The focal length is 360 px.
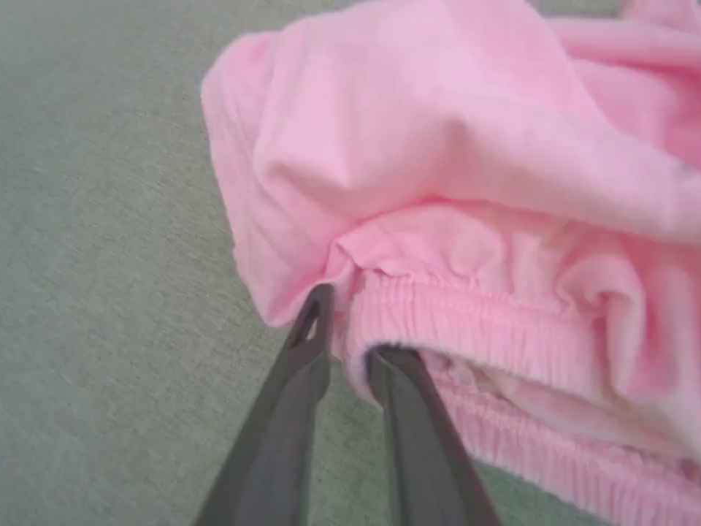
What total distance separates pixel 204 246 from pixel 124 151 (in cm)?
7.2

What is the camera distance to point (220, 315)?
0.137 meters

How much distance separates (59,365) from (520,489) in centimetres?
17.4

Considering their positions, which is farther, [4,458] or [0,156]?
[0,156]

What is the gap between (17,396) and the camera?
0.461 feet

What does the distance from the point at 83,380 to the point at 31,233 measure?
81mm

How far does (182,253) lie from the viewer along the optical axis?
14.7 cm

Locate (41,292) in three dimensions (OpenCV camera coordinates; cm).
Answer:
(-13.7, 1.3, 15.2)

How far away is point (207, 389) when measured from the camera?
0.424ft

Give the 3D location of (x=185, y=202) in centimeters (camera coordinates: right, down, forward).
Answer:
(-7.2, -2.6, 15.5)

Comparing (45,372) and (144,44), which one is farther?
(144,44)

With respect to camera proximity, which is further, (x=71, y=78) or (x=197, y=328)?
(x=71, y=78)

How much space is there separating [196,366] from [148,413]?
0.081 feet

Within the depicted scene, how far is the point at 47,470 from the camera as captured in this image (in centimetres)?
12.9

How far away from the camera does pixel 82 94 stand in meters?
0.188

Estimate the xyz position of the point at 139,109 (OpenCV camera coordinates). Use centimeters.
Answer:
(-10.7, -7.8, 17.7)

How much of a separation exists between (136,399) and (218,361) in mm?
35

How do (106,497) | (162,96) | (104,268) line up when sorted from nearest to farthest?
(106,497) → (104,268) → (162,96)

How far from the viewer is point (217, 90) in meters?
0.112

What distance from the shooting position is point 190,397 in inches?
5.10

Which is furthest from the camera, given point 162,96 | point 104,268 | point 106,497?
point 162,96

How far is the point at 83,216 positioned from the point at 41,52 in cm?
13.9

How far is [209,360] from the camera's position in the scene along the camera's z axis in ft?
0.434
